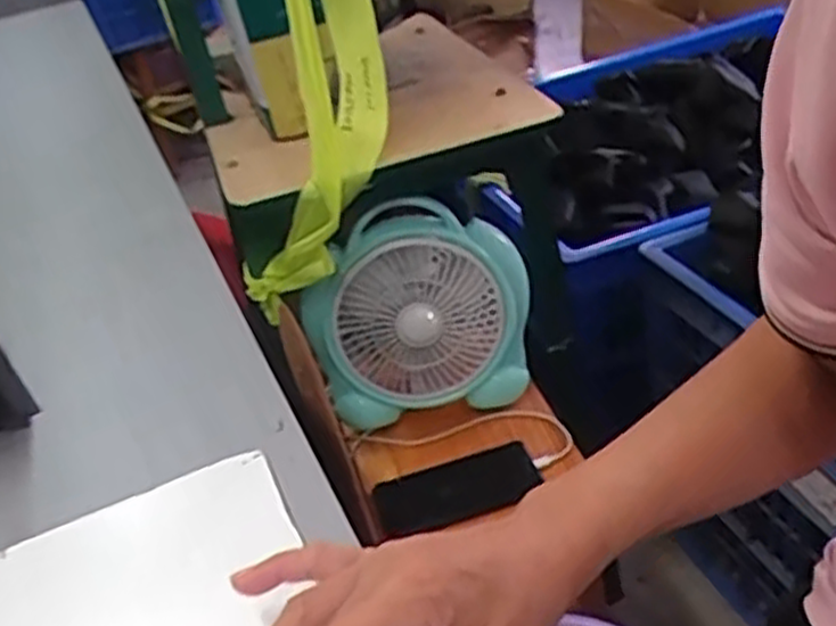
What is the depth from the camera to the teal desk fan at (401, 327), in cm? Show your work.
Edges: (388, 200), (388, 425)
True span across the line of sight ≈ 24.4 cm
Span in pixels = 425 − 200 = 225 px
Focal length ≈ 890 px
Distance = focal length × true span / span in pixels = 890 × 24.4 / 225 = 96.5 cm
